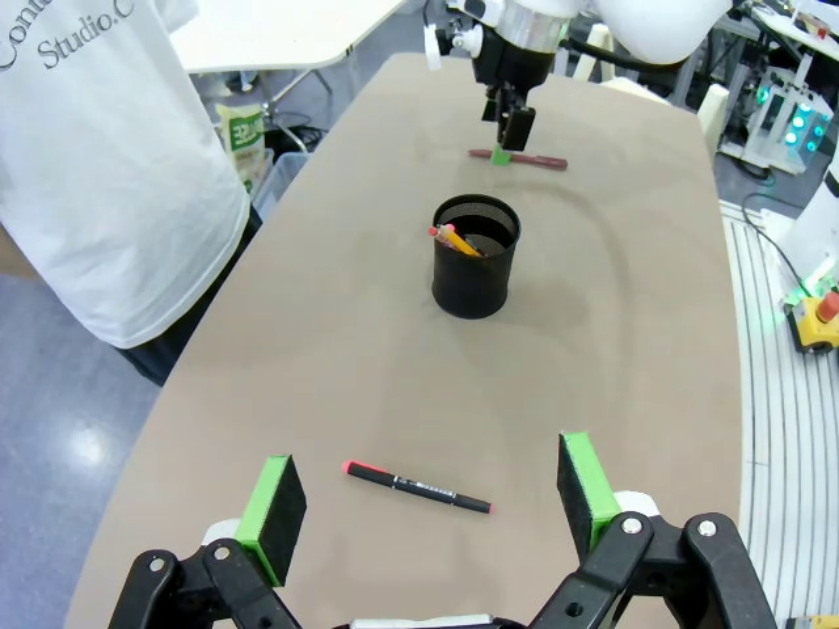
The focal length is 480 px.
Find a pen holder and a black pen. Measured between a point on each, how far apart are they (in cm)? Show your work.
Pen holder: pixel (469, 282), depth ≈ 44.8 cm
Black pen: pixel (354, 468), depth ≈ 40.3 cm
Difference across the image ≈ 19.7 cm
Depth difference = 44.8 - 40.3 = 4.5 cm
Straight-line distance = sqrt(difference across the image^2 + depth difference^2) = sqrt(19.7^2 + 4.5^2) = 20.2 cm
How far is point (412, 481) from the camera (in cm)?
39.7
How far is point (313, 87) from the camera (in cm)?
258.6
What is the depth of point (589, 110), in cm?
71.6
